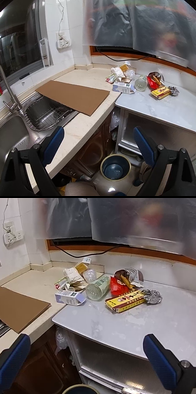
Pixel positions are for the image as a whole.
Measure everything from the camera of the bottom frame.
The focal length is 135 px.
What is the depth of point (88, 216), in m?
0.536
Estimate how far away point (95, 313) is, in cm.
43.7
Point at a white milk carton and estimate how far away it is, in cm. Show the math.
Position in the image: (69, 297)
Edge pixels: (55, 297), (86, 298)
Size in pixels = sqrt((86 - 55)^2 + (298 - 297)^2) = 31 px
Real size: about 11.5 cm
Depth = focal length * real size / size in pixels = 135 * 11.5 / 31 = 50.1 cm
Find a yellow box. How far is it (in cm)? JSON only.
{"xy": [127, 301], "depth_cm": 42.4}
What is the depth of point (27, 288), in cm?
65.2
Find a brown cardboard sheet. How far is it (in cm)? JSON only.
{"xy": [15, 305], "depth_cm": 50.6}
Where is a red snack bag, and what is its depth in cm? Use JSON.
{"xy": [118, 286], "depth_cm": 50.9}
